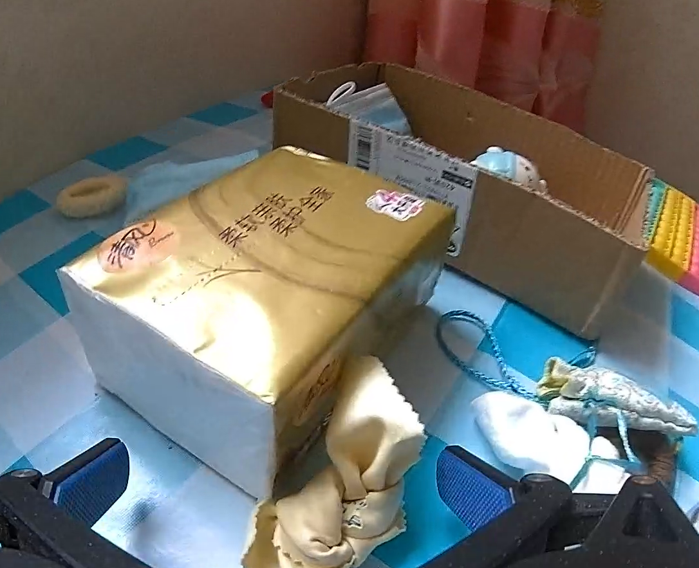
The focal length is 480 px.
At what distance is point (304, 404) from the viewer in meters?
0.131

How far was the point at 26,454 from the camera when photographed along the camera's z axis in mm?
145

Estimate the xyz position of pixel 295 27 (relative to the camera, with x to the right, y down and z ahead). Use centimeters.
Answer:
(-5.3, -30.3, 50.4)

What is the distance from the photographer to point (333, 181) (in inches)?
7.99

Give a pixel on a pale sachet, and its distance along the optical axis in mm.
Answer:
[617, 399], 167 mm

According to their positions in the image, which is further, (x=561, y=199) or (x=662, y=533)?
(x=561, y=199)

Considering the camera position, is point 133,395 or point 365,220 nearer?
point 133,395

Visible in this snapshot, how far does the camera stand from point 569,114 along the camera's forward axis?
879mm

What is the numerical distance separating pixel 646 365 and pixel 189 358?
24.5cm

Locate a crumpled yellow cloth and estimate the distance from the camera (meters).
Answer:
[347,493], 0.134 meters

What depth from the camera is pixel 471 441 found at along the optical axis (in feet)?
0.598

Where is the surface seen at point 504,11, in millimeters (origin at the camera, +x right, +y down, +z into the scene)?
(204, -345, 515)

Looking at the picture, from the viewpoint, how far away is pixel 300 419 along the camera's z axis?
134 mm

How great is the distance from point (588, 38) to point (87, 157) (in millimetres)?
912

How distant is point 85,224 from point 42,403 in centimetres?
14.1

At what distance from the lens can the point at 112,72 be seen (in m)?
0.333

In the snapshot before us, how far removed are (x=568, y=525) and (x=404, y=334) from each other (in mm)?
141

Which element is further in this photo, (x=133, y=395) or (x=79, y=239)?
(x=79, y=239)

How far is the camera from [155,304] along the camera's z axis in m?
0.133
